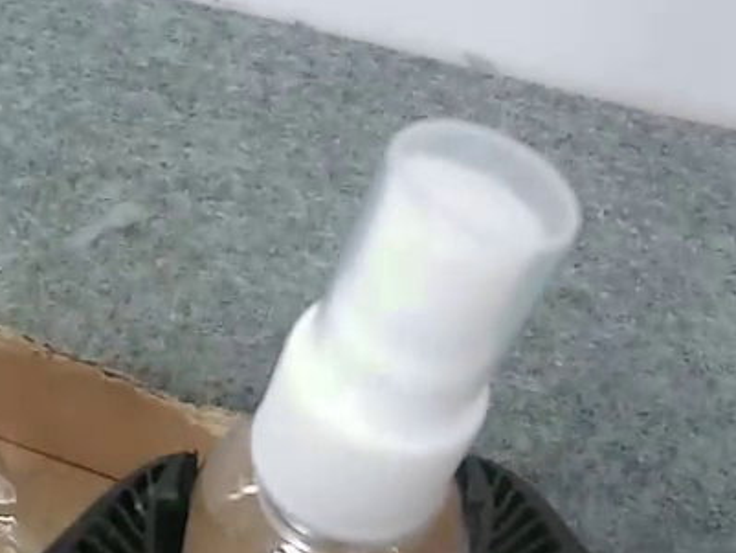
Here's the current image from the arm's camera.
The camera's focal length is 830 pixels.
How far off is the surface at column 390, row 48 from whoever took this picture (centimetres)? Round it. 36 cm
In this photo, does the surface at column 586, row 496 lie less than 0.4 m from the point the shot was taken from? Yes
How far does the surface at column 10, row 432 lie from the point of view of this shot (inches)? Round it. 8 in
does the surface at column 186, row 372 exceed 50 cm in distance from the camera No
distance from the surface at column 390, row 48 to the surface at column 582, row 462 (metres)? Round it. 0.20 m
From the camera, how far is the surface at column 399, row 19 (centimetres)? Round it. 35 cm
